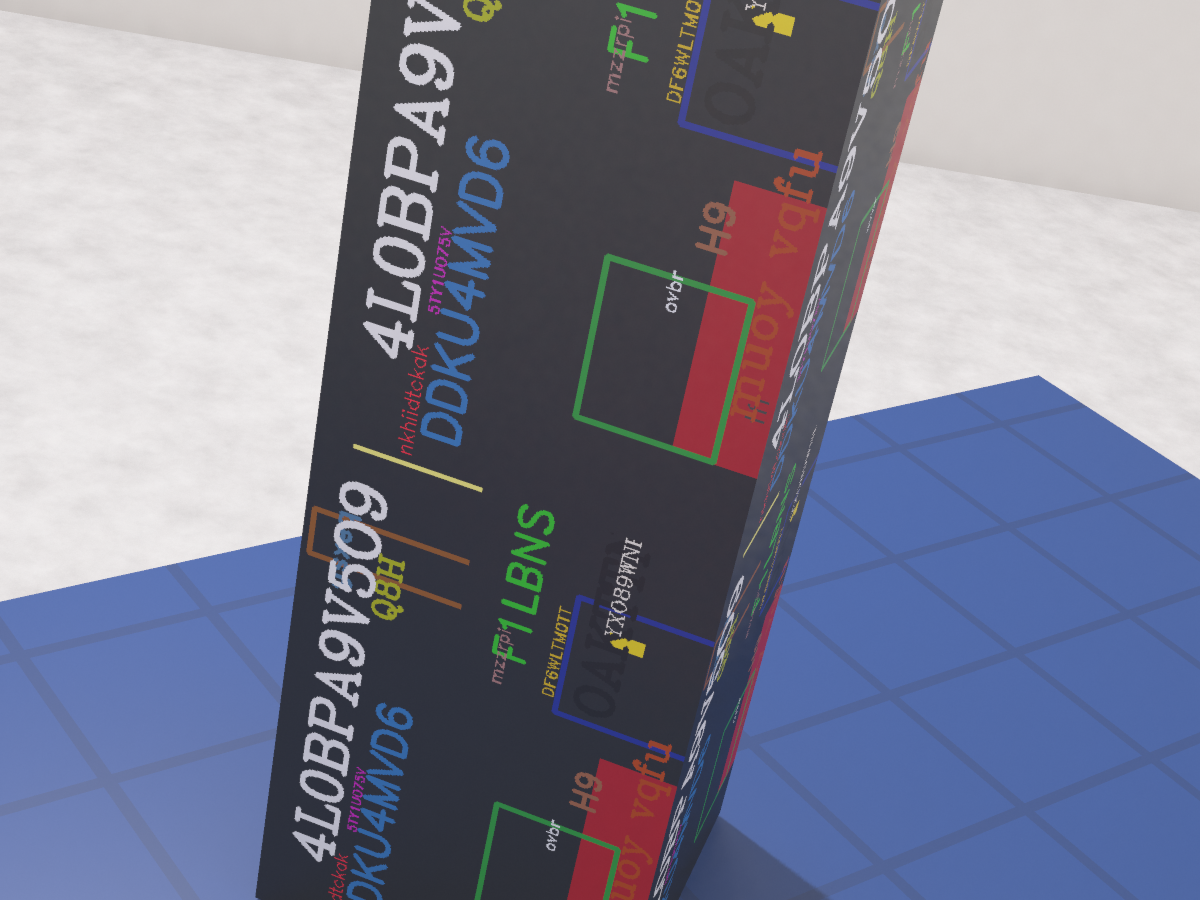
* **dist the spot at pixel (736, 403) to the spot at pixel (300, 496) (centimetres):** 174.6
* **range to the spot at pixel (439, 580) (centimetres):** 30.8
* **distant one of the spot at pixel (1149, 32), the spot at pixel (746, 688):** spot at pixel (1149, 32)
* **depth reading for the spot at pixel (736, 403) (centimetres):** 27.8
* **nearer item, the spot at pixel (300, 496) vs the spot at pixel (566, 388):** spot at pixel (566, 388)
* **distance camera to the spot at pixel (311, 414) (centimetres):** 213.8
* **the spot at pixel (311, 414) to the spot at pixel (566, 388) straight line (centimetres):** 187.8
